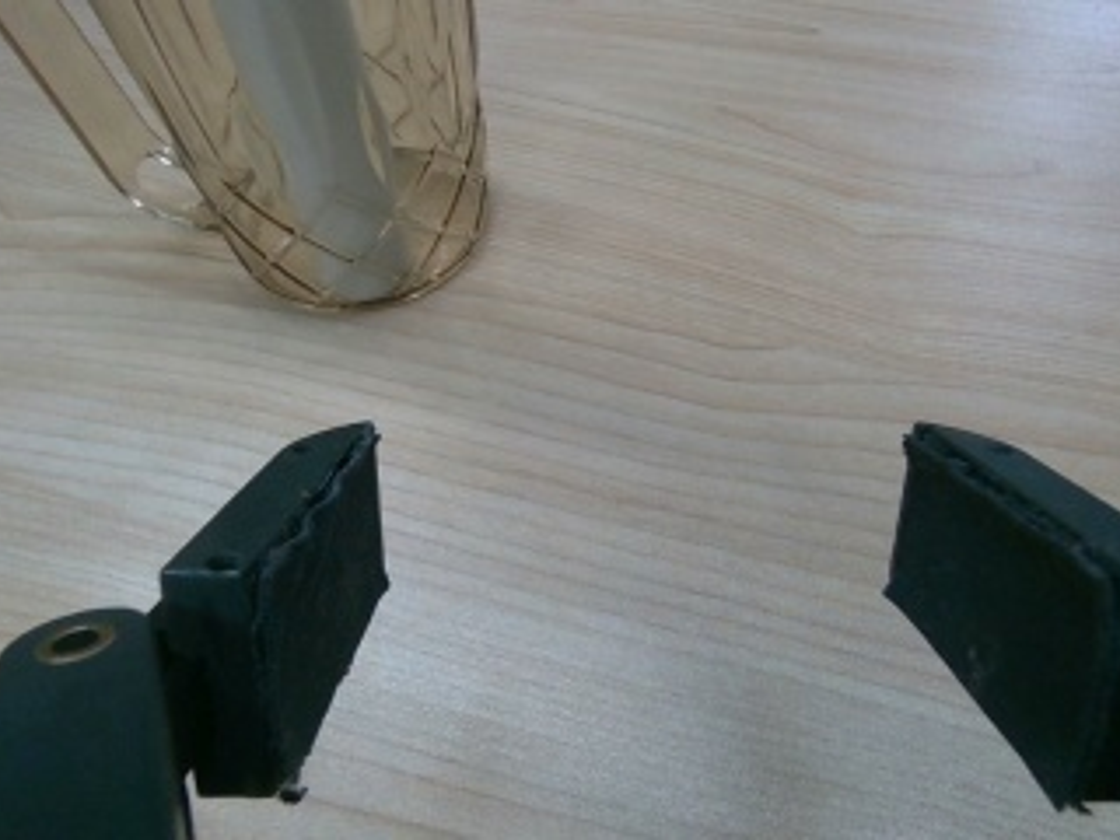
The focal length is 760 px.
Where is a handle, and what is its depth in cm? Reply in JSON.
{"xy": [85, 82], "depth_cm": 18.2}
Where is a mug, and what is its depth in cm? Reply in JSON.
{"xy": [313, 99], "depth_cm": 15.2}
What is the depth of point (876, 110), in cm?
24.0
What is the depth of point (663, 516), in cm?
15.9
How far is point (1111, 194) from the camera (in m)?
0.215
